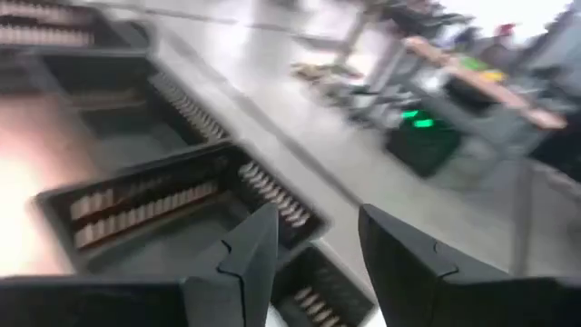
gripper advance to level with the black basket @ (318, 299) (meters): 0.070
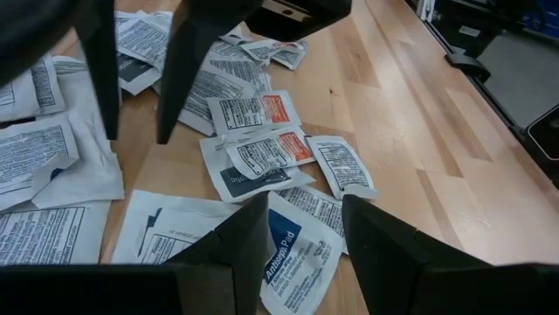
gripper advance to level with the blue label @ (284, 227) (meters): 0.022
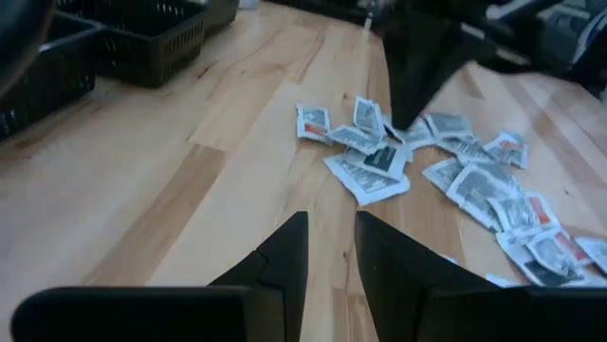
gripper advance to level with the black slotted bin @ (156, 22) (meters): 0.273
